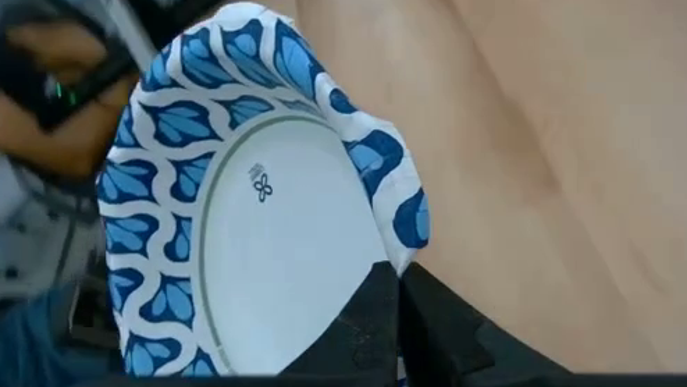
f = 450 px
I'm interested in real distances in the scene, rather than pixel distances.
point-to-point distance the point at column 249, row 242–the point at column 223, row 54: 74 mm.
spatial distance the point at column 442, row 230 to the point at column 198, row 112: 149 mm.
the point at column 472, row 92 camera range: 298 mm.
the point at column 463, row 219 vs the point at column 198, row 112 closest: The point at column 198, row 112.
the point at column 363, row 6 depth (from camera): 422 mm.
